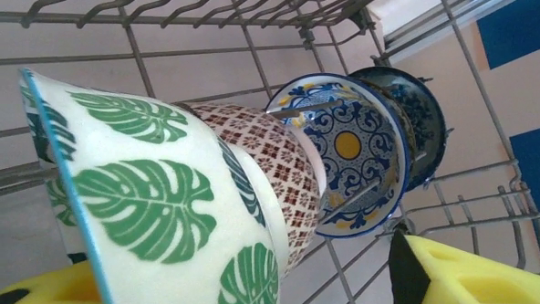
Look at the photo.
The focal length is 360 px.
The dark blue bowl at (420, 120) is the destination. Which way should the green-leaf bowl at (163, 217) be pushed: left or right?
right
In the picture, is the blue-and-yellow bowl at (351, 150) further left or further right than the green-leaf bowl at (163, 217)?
right
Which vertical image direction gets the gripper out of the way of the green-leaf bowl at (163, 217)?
down
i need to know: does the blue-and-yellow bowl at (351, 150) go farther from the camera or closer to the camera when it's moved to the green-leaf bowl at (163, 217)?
closer
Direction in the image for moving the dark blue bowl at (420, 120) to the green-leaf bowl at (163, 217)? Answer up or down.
down
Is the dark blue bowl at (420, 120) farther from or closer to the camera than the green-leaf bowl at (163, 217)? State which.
farther
